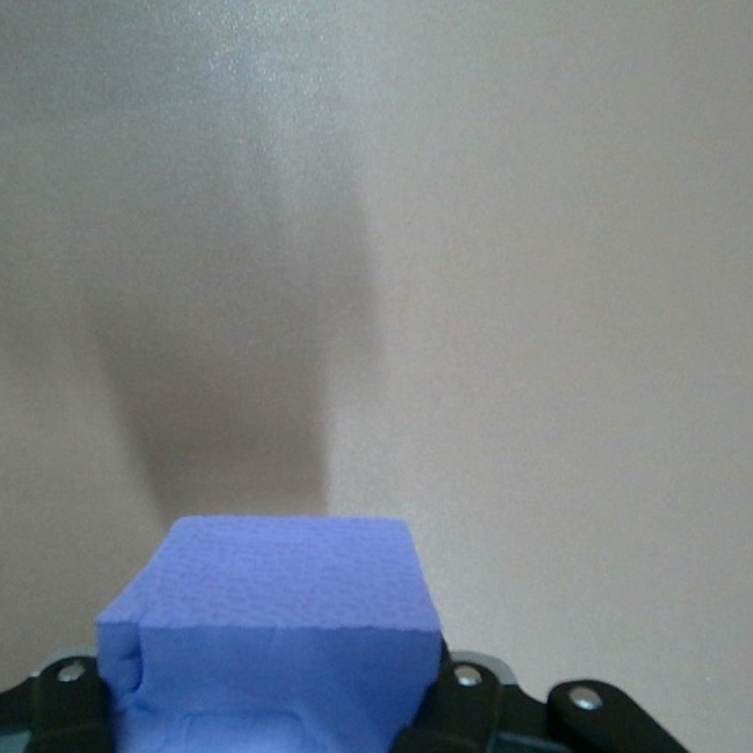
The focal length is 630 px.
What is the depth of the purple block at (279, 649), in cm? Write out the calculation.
Physical size ~ 5.9 cm
Edges: (100, 649), (440, 649)
Apparent size = 440 - 100 = 340 px
Depth = focal length * physical size / apparent size = 630 * 5.9 / 340 = 10.9 cm
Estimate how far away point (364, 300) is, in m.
0.23
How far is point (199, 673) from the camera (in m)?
0.11
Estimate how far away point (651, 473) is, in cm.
24.9
